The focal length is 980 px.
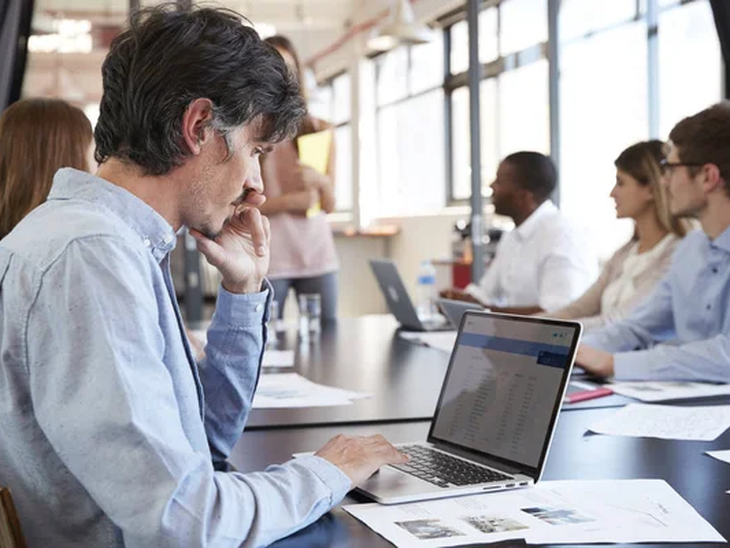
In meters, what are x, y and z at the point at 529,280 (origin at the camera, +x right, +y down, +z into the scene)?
(0.70, 0.03, 4.17)

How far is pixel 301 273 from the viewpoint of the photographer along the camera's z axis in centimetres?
363

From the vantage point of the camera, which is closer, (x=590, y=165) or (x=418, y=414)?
(x=418, y=414)

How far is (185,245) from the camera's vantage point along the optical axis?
569 centimetres

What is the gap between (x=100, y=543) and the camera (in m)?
1.02

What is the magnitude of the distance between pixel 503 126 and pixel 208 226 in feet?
23.1

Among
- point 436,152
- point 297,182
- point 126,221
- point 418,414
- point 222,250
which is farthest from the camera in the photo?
point 436,152

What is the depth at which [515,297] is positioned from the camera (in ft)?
13.9

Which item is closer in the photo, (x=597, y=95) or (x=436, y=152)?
(x=597, y=95)

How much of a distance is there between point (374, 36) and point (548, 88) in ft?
4.44

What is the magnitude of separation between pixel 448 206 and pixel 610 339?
6.22 meters

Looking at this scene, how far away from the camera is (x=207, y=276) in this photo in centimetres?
694

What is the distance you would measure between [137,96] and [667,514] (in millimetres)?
793

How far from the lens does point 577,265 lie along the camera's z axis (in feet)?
13.1

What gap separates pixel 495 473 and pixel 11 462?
2.03 feet

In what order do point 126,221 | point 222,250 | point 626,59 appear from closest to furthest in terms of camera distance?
point 126,221, point 222,250, point 626,59

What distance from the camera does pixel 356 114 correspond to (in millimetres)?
10667

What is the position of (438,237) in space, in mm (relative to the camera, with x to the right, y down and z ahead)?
(654, -321, 8662)

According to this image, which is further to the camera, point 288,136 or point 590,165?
point 590,165

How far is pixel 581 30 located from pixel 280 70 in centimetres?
589

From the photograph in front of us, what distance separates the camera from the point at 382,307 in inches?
384

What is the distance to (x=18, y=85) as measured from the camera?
459 centimetres

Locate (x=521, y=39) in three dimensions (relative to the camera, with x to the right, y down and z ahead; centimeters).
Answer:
(119, -180, 747)
